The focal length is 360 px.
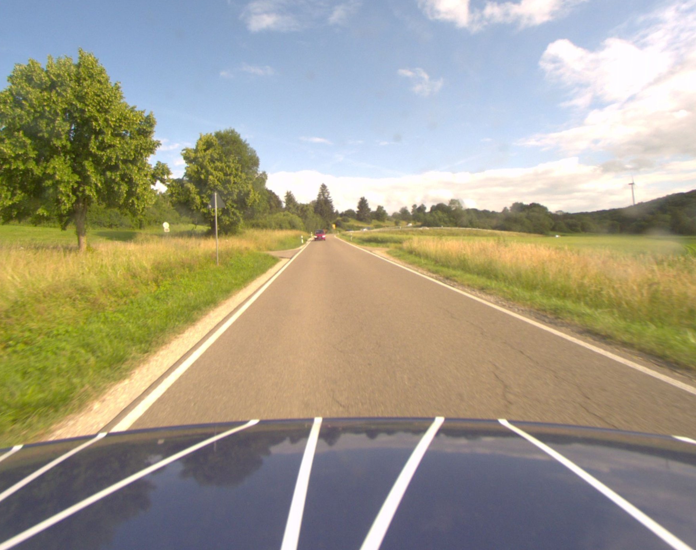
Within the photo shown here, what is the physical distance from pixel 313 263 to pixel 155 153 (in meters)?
9.37

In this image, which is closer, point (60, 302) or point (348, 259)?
point (60, 302)

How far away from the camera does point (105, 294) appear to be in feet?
24.8

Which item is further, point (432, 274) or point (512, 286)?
point (432, 274)

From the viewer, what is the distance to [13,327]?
5.08m

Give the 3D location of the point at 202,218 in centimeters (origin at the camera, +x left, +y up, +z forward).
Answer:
(1493, 572, 3499)

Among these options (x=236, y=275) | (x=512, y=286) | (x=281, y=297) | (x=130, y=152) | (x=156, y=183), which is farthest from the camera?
(x=156, y=183)

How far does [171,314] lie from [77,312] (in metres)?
1.85

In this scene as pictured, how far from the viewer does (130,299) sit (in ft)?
26.1

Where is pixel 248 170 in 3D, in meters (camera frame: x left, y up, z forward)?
(11.39, 11.78, 38.81)

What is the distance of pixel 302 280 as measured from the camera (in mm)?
12285

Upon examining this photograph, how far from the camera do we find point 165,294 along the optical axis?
9232 mm

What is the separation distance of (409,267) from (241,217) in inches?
1023

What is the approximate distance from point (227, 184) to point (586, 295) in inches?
1311

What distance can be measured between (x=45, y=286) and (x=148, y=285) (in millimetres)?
2361

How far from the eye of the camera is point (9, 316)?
5102 mm

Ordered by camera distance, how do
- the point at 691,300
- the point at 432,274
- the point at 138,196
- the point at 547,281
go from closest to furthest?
the point at 691,300 → the point at 547,281 → the point at 432,274 → the point at 138,196

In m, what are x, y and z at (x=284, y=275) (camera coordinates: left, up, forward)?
(2.56, 0.01, 13.99)

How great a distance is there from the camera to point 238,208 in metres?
36.6

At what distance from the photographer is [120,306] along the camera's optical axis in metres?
7.71

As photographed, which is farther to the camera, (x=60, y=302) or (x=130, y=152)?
(x=130, y=152)

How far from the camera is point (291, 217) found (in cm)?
6969

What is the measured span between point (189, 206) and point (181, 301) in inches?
1201
